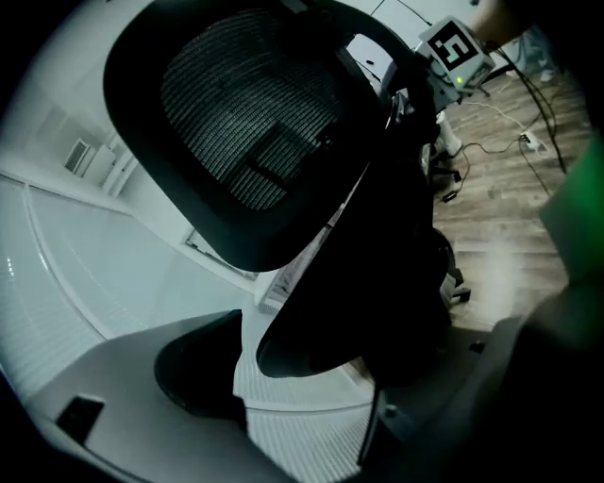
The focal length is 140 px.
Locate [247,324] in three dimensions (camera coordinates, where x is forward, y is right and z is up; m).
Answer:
(0.836, -0.361, -0.552)

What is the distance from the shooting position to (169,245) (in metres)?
1.19

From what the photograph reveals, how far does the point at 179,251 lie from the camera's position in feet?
4.04

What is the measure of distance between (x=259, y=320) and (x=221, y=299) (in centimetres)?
32.7

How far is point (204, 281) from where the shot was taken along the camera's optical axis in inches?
41.26

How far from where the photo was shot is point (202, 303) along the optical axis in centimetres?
75.5

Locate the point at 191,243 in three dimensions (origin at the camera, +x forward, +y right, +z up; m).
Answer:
(1.575, -1.437, -0.034)

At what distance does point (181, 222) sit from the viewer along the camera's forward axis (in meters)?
1.41

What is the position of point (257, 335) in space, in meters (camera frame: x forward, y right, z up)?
(0.768, -0.278, -0.585)

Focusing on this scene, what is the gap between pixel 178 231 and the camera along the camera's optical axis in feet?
4.57

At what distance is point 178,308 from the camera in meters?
0.55

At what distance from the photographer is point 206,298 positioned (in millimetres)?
832

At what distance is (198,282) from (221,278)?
379mm

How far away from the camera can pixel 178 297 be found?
63.3 cm

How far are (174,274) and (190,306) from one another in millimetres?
371
